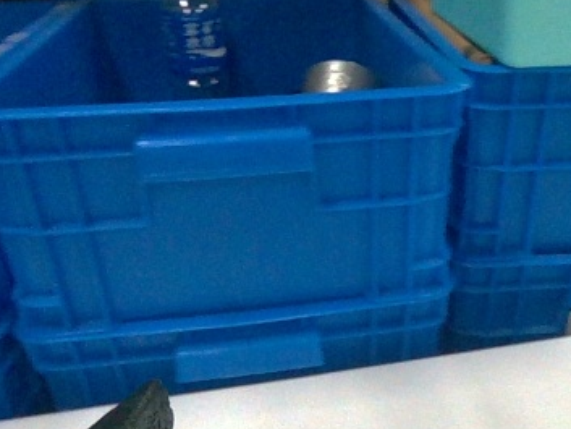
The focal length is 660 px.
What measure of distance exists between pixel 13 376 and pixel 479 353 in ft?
1.124

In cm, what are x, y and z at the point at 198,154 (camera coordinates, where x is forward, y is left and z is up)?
(40.2, 5.0, 3.5)

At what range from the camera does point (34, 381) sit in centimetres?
51.4

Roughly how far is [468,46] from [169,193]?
258 millimetres

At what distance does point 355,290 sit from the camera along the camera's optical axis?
0.473 metres

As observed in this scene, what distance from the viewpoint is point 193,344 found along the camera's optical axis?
47.8 cm

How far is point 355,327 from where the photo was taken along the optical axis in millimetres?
487

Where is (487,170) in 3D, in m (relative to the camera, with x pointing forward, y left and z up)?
(0.480, -0.152, 0.033)

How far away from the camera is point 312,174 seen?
425 millimetres

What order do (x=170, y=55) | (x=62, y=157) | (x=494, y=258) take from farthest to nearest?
(x=170, y=55), (x=494, y=258), (x=62, y=157)

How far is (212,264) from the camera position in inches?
17.88

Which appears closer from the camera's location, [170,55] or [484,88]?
[484,88]

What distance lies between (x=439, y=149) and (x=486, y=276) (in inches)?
5.64

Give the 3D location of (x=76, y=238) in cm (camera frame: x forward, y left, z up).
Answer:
(43.9, 13.0, -1.6)

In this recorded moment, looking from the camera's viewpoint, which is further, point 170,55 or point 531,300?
point 170,55

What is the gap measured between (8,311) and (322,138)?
0.251 m

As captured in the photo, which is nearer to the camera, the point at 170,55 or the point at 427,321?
the point at 427,321

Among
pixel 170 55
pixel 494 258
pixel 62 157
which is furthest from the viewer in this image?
pixel 170 55

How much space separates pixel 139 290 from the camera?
1.509ft

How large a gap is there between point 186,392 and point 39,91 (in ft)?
0.860

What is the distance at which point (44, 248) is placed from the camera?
1.442 feet

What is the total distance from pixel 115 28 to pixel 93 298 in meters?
0.406

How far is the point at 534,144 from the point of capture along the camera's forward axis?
47.3cm
